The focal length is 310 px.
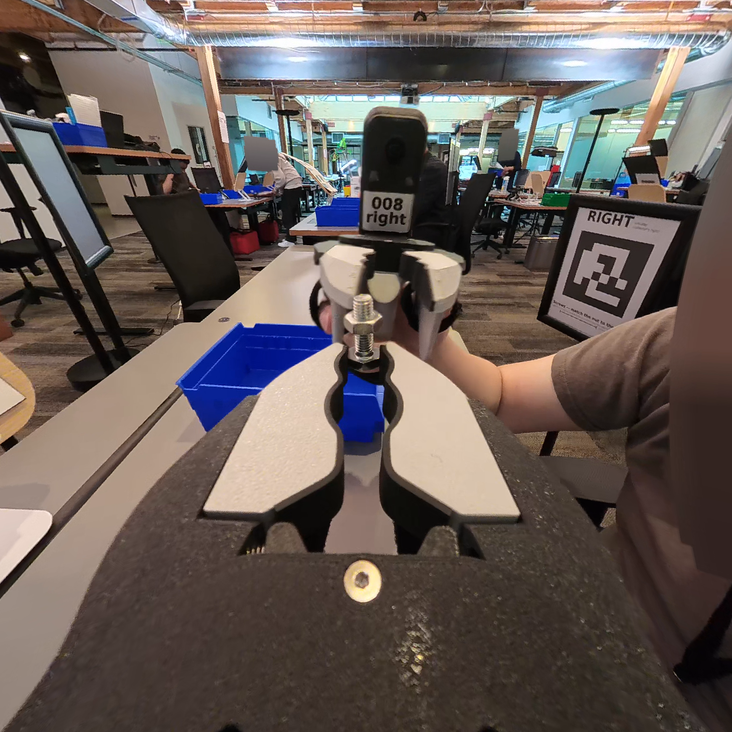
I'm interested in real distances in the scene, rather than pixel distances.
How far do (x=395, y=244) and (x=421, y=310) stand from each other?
0.059 meters

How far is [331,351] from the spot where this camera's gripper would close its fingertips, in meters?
0.029

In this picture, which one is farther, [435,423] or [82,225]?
[82,225]

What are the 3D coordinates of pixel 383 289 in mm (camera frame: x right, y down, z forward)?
(13, -55, 222)

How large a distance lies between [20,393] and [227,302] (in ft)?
2.594

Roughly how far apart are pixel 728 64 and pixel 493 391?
26.219 ft

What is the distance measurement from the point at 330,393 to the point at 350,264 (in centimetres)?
7.8

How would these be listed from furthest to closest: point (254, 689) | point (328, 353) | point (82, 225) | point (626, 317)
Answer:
1. point (82, 225)
2. point (626, 317)
3. point (328, 353)
4. point (254, 689)

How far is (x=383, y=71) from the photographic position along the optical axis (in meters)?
4.802

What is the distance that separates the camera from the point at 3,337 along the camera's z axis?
87.64 inches

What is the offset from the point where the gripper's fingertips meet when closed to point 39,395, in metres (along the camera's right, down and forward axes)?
(-1.807, 0.174, 1.556)

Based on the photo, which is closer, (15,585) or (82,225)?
(15,585)

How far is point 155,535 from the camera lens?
0.058 m

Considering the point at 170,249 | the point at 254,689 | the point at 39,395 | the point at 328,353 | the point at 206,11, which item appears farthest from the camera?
the point at 206,11

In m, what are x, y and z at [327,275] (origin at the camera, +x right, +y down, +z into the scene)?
(-0.019, -0.045, 0.151)

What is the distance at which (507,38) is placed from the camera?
4255 millimetres

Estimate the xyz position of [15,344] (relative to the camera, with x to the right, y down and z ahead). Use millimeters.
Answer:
(-2496, -154, 2189)

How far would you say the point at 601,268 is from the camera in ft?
2.187

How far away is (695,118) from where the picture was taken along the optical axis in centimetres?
493.4

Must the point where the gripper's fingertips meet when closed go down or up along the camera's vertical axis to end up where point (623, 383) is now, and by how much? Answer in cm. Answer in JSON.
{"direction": "down", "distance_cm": 2.7}

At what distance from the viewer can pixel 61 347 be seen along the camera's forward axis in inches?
84.62

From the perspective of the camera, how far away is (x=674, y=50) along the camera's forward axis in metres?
4.499

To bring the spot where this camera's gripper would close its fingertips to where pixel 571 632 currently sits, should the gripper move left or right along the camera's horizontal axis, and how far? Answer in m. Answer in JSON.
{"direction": "right", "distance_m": 0.030}

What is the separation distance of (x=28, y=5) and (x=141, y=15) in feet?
5.966

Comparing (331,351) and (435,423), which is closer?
(435,423)

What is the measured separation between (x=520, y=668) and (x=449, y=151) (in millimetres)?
1940

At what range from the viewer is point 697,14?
407.4 centimetres
